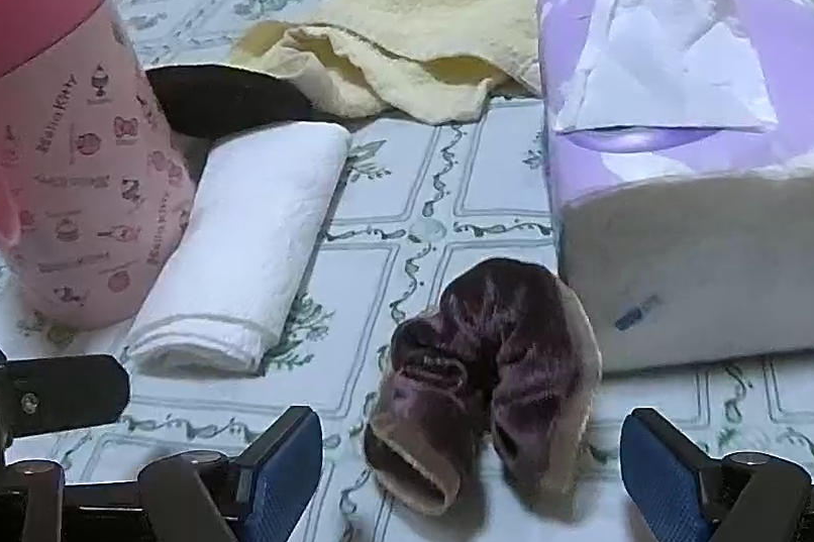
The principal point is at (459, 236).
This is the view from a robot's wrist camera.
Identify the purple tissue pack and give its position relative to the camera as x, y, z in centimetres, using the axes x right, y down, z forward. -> (5.8, -1.9, 16.4)
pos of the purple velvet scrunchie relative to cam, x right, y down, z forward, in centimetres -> (0.4, 3.1, 17.6)
